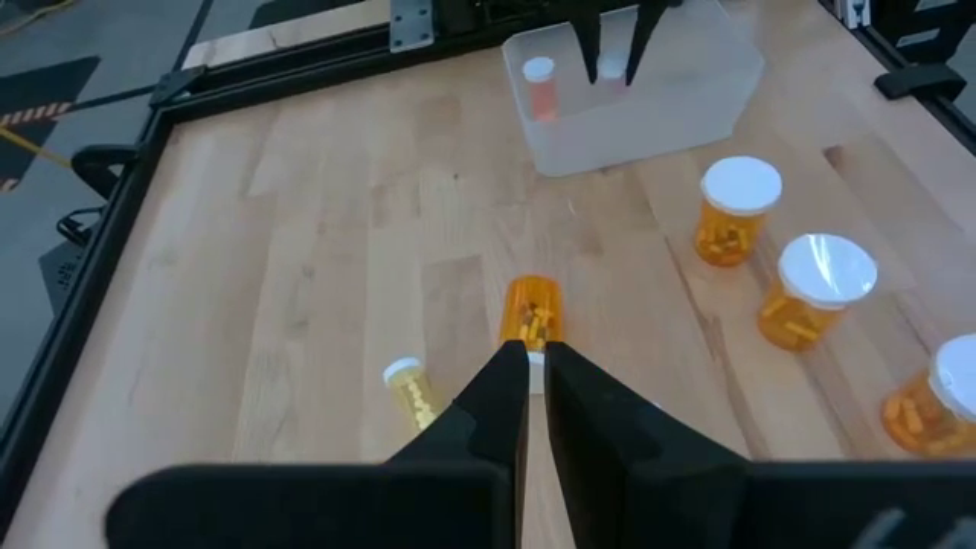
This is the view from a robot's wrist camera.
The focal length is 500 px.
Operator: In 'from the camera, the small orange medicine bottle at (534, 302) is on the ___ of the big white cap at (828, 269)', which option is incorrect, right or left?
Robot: Right.
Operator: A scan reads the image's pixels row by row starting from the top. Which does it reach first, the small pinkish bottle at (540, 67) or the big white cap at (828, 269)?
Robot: The small pinkish bottle.
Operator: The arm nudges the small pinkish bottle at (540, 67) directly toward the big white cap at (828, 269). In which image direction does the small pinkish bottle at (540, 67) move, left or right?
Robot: Right.
